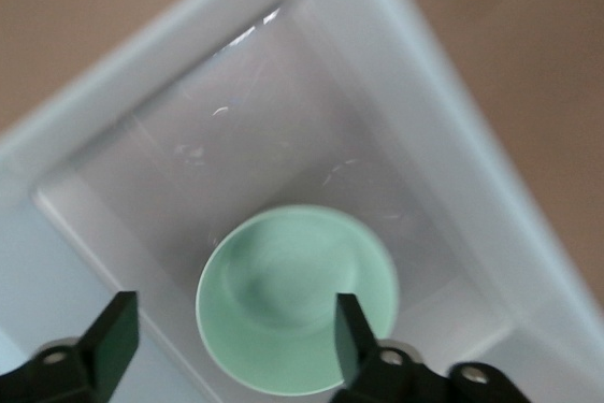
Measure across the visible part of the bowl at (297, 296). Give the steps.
True size ≈ 12.7 cm
Edge pixels: (226, 371), (364, 227)
Size in the image = √((364 - 226)² + (371 - 227)²) = 199 px
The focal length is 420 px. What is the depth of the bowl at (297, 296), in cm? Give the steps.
Depth = focal length · true size / size in the image = 420 · 12.7 / 199 = 26.8 cm
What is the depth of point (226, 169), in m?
0.279
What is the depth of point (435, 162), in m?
0.281
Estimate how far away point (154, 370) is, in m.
0.294
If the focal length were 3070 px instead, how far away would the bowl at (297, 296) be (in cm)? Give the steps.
Depth = focal length · true size / size in the image = 3070 · 12.7 / 199 = 195.9 cm
